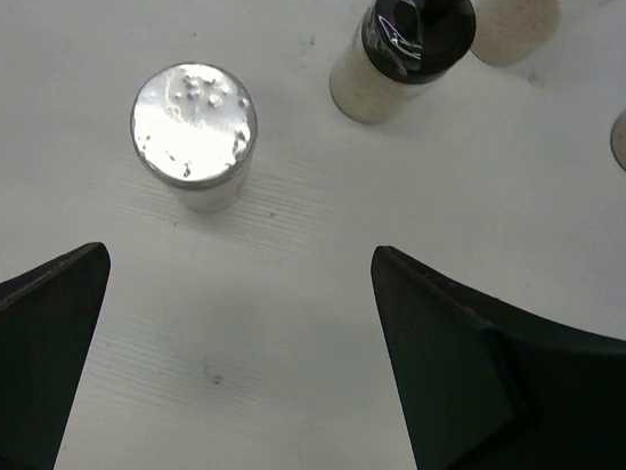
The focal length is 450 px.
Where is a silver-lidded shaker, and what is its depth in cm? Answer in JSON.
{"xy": [194, 140], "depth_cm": 19.5}
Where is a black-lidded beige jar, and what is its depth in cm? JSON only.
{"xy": [404, 37], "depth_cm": 24.8}
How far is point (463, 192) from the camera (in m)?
0.355
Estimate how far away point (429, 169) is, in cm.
35.5
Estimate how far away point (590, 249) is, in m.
0.357
